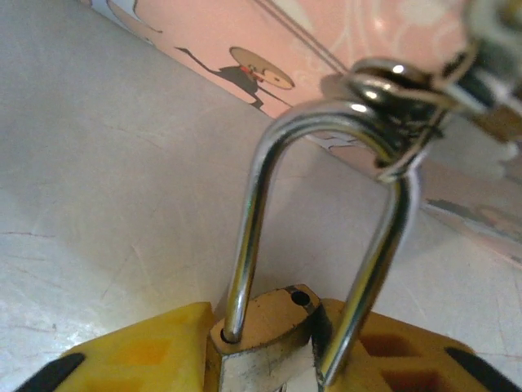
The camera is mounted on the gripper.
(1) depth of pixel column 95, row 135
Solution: Roughly 84mm.
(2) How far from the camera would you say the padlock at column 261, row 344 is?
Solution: Roughly 72mm.
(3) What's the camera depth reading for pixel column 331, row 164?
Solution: Roughly 96mm.
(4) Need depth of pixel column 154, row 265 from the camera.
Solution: Roughly 90mm.
